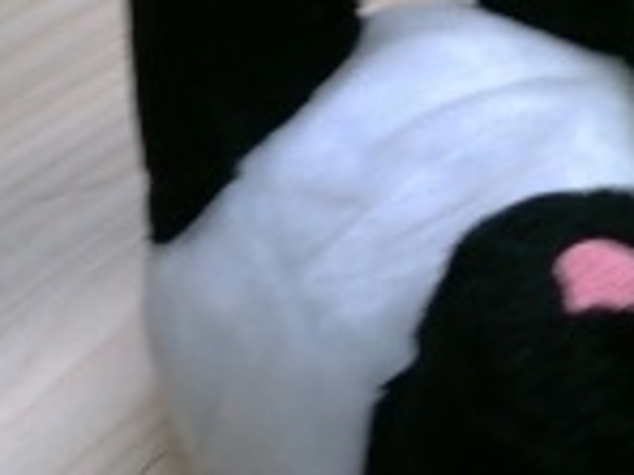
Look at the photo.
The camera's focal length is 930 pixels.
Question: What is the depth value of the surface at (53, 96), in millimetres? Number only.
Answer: 290

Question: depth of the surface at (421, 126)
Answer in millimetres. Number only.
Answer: 164

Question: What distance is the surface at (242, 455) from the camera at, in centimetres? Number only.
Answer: 16.8

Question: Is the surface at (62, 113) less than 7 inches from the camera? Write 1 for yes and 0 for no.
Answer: 0

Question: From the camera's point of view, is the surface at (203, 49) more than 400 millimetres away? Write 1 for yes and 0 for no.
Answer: 0

